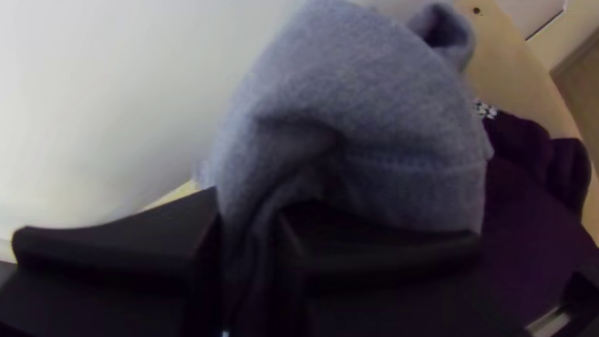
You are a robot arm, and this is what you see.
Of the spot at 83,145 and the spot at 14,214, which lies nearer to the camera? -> The spot at 83,145
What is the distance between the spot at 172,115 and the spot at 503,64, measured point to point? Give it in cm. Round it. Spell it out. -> Forty-three centimetres
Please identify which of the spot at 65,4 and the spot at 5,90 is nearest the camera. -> The spot at 65,4
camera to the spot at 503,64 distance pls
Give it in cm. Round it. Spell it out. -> Twenty-one centimetres
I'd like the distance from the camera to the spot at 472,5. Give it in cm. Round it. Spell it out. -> Twenty-three centimetres
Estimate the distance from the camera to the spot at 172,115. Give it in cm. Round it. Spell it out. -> Forty-four centimetres
